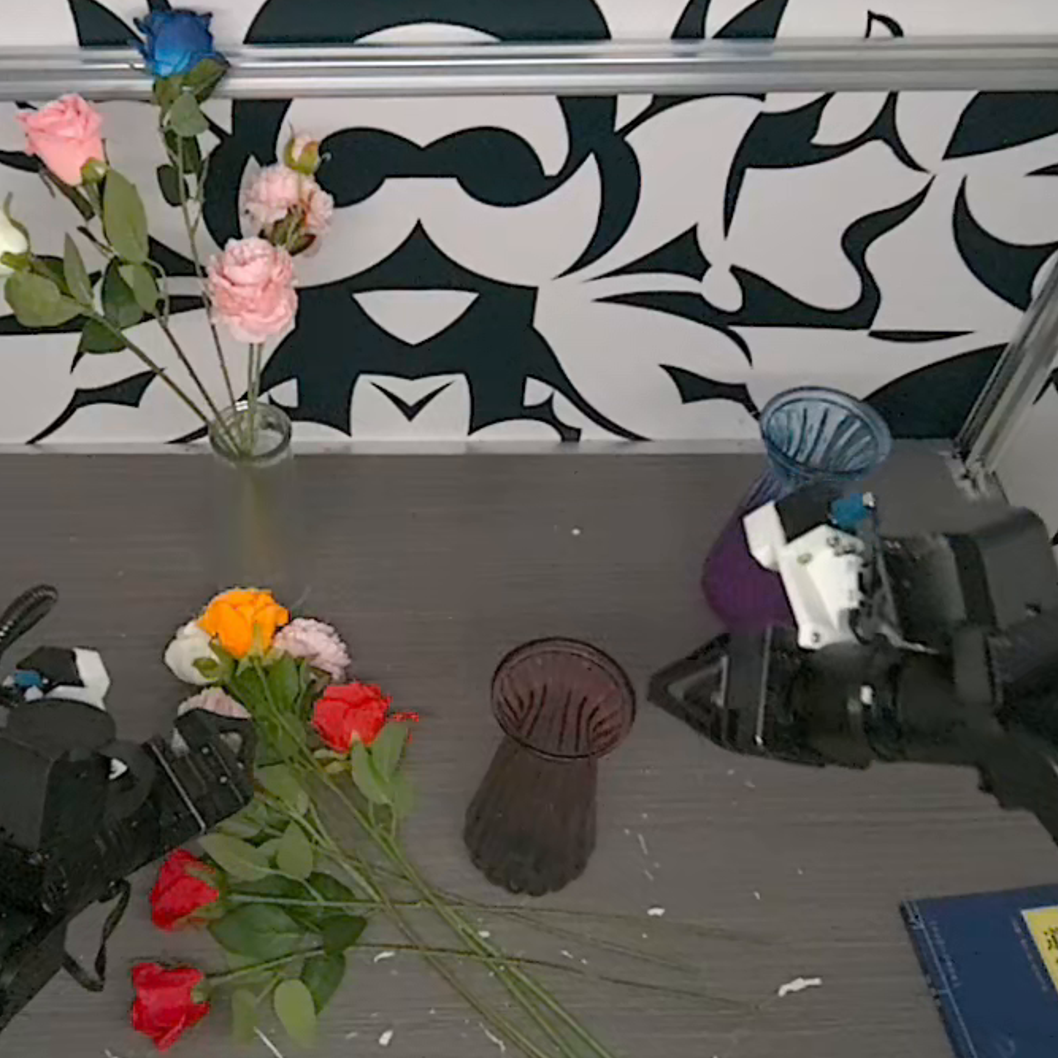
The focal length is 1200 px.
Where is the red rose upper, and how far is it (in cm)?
(349, 716), 97.8 cm
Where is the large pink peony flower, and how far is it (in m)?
(251, 283), 0.881 m
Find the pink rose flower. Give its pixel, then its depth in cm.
(70, 134), 84.2 cm
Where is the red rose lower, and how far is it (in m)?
(165, 1000), 0.838 m
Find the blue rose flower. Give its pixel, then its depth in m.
(181, 46), 0.882 m
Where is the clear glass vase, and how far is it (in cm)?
(248, 432), 99.9 cm
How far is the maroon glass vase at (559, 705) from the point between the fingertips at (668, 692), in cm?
14.7
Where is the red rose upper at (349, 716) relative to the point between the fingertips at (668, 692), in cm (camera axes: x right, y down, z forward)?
-19.0, 4.6, 27.2
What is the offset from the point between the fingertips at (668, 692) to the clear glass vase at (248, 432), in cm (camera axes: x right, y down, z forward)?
-27.4, -18.7, 29.3
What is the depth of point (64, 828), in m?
0.623
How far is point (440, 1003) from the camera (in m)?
0.882
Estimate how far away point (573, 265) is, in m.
1.141
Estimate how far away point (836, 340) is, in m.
1.188
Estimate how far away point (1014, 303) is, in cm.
116.6
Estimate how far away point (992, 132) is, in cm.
102.8
